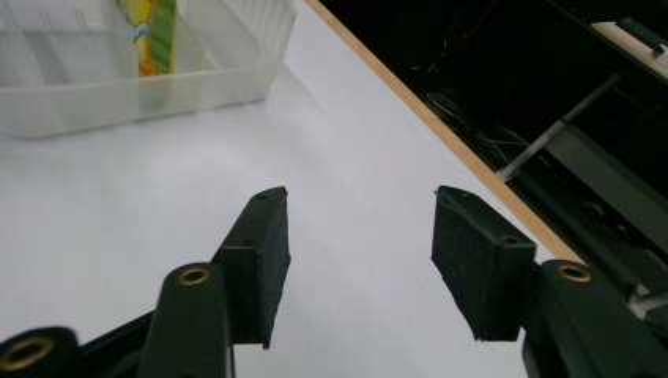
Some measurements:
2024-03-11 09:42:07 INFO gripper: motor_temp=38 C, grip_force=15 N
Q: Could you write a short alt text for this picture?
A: Open black gripper jaws over a white tabletop, with a translucent plastic bin holding a yellow and green package in the upper left.
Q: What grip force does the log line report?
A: 15 N
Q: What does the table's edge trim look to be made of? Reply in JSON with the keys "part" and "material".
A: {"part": "table edge trim", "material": "wood or wood-look material"}
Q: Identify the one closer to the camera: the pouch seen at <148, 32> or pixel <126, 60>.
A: pouch seen at <148, 32>
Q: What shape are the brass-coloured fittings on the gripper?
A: They are round, like small rings.
